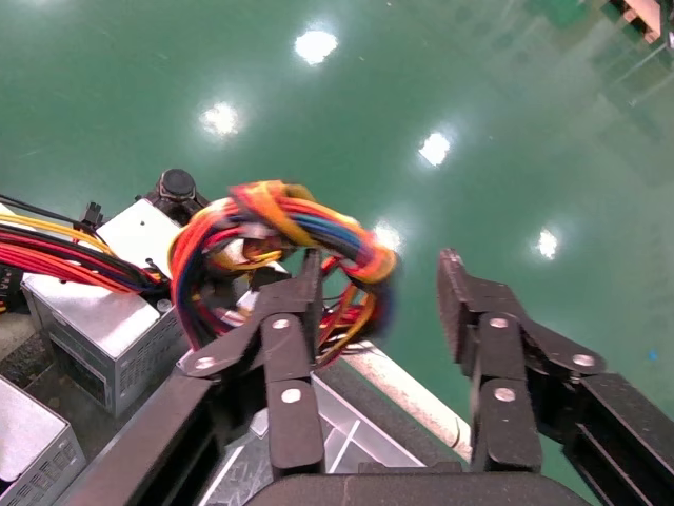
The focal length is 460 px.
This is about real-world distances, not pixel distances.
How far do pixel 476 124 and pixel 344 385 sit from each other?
1.69 metres

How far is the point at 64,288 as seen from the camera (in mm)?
222

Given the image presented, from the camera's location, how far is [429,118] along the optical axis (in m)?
1.75

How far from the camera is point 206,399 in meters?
0.09

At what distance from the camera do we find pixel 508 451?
77 mm

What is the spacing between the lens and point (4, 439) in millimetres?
180

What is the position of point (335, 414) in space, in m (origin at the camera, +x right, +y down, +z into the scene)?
(-0.001, 0.129, 0.364)

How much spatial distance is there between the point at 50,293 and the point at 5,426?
0.202ft

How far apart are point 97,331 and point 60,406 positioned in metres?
0.12

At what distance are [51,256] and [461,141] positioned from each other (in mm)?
1726

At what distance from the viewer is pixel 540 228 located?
1.72m

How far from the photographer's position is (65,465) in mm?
222

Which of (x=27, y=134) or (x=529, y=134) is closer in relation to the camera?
(x=27, y=134)

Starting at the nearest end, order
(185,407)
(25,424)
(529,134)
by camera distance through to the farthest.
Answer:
1. (185,407)
2. (25,424)
3. (529,134)

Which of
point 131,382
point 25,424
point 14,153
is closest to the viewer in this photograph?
point 25,424

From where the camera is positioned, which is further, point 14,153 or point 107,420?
point 14,153

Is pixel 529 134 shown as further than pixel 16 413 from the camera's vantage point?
Yes

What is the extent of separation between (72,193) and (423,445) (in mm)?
1030

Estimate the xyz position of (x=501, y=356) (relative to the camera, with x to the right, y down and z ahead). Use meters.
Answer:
(0.037, 0.023, 0.102)

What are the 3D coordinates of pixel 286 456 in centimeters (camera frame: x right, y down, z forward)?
(-0.9, 3.5, 7.9)

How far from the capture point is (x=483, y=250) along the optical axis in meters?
1.56

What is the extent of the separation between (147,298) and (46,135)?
110.6cm

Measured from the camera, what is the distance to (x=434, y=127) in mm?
1736
